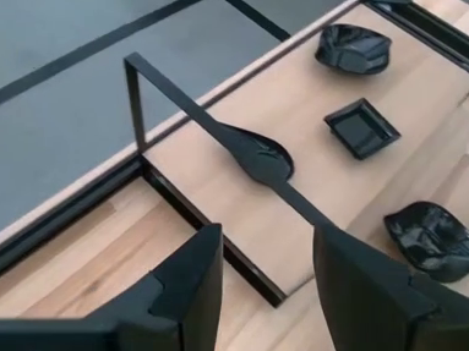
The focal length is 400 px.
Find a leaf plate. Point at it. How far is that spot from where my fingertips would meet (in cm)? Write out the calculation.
Where the fingertips would meet: pixel (271, 244), depth ≈ 11.0 cm
Leaf plate: pixel (352, 45), depth ≈ 46.7 cm
Forward = object depth − fingertip depth = 46.7 − 11.0 = 35.7 cm
Right of the fingertips ≈ 12.9 cm
Down from the fingertips ≈ -17.2 cm
Total distance = √(forward² + right² + down²) = √(35.7² + 12.9² + (-17.2)²) = 41.7 cm
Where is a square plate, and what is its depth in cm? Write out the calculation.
Position in the image: (361, 126)
Edges: (343, 109), (380, 149)
Size in the image = √((380 − 343)² + (149 − 109)²) = 54 px
Physical size ≈ 6.0 cm
Distance from the camera = focal length × physical size / size in the image = 400 × 6.0 / 54 = 44.4 cm
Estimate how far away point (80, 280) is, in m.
0.375
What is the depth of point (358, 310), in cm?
7.7
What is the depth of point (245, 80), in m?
0.503
